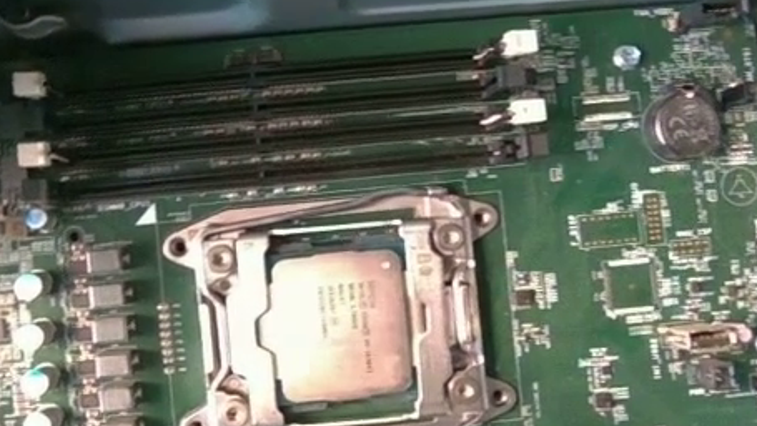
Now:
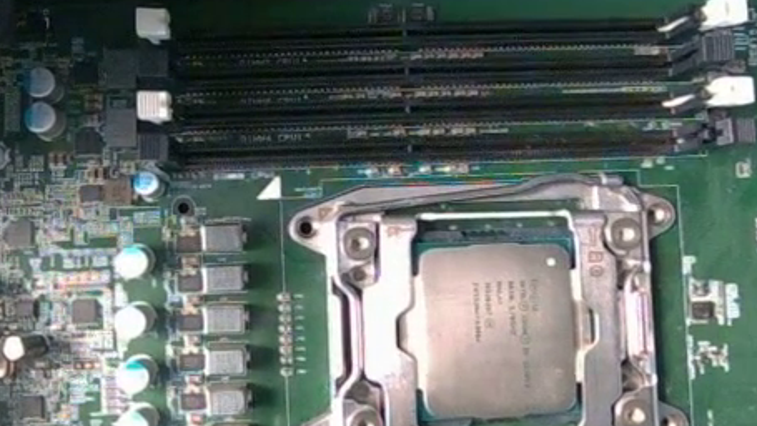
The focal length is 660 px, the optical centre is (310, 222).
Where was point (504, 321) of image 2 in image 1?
[347, 318]
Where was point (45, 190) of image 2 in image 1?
out of view
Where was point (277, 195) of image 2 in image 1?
[153, 220]
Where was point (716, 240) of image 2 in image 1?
[535, 236]
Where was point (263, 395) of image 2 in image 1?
[152, 391]
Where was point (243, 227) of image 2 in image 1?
[124, 249]
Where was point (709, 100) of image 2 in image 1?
[510, 119]
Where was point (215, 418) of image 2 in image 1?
[110, 413]
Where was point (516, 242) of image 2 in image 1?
[355, 250]
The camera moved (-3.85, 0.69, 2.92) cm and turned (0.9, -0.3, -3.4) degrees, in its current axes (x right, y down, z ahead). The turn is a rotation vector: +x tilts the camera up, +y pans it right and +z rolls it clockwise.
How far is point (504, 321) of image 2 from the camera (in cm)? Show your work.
In image 1: (347, 318)
Lens distortion: small
Corrected for the turn = (347, 318) rotated by (-0.9, 0.3, 3.4) degrees = (344, 331)
Shift in x = 344 − 504 = -160 px
Pixels from centre = 344 − 310 = 34 px
Depth = (focal length × move right − pixels from centre × move ahead) ÷ shift = (660 × (-3.85) − 34 × 2.92) ÷ (-160) = (-2541 − 99.28) ÷ (-160) = -2640.28 ÷ (-160) = 16.5 cm
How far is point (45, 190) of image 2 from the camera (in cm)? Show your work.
In image 1: out of view, so can't triangulate
Depth by eye ≈ 17.3 cm
